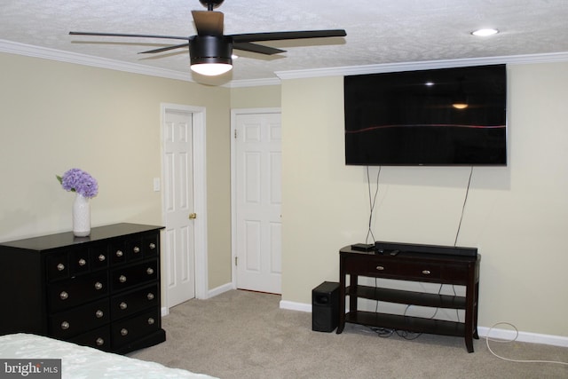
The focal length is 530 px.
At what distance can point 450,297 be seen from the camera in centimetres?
448

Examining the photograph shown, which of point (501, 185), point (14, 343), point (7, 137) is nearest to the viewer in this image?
point (14, 343)

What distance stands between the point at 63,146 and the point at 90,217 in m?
0.62

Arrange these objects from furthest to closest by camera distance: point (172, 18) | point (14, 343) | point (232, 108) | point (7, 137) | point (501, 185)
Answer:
point (232, 108) → point (501, 185) → point (7, 137) → point (172, 18) → point (14, 343)

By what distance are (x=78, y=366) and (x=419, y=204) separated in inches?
130

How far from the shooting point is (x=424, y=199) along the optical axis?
15.5 ft

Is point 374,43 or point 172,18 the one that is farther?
point 374,43

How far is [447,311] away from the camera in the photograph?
472 cm

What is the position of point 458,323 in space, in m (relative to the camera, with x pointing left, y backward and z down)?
(-1.47, -4.49, 1.13)

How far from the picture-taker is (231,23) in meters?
3.13

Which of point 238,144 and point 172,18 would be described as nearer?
point 172,18

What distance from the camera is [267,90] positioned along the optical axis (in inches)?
227

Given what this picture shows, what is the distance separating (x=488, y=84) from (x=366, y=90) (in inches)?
39.8

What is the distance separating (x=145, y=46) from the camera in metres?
3.90

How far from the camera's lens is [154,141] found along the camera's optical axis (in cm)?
499

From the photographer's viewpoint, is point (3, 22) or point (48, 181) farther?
point (48, 181)

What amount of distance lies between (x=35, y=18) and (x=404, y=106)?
9.49 ft

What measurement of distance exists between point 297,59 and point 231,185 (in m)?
2.04

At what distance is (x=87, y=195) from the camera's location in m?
4.01

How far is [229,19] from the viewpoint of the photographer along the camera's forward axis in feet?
9.96

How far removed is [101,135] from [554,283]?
392cm

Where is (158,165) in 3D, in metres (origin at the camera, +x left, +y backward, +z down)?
(1.19, -5.05, -0.23)

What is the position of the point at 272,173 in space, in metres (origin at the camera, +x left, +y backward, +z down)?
(0.12, -5.85, -0.18)
